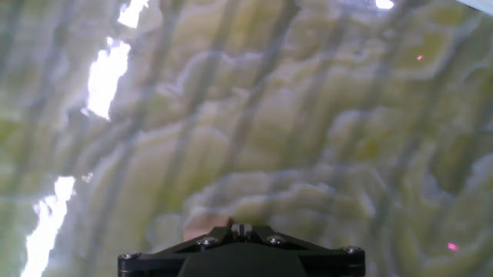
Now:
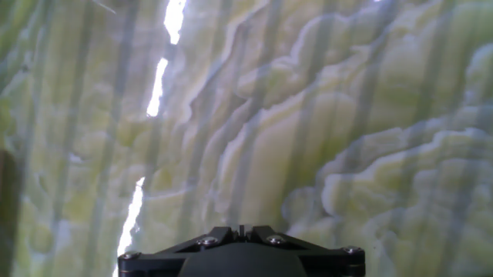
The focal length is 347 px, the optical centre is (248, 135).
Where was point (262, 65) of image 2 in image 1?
[146, 86]
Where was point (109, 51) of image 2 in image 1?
out of view
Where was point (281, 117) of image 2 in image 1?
[157, 142]
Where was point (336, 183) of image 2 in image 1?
[201, 214]
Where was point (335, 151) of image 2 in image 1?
[203, 184]
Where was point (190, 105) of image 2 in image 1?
[68, 112]
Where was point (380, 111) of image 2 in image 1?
[249, 154]
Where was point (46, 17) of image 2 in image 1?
out of view
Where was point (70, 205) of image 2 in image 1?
out of view
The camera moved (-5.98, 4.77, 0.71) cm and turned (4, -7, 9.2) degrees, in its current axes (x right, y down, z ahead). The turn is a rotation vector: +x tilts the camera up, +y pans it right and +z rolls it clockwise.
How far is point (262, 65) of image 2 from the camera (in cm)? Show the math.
In image 1: (146, 86)
Lens distortion: small
Without the rotation = (146, 86) rotated by (-4, 7, -9.2) degrees = (187, 124)
Parallax in x = 187 - 262 = -75 px
Pixels from centre = 187 - 248 = -61 px
Depth = (focal length * move right - pixels from centre * move ahead) / parallax = (347 * (-5.98) - (-61) * 0.71) / (-75) = (-2075.06 - (-43.31)) / (-75) = -2031.75 / (-75) = 27.1 cm
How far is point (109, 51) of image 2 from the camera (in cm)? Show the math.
In image 1: out of view, so can't triangulate
Depth by eye ~ 29.9 cm
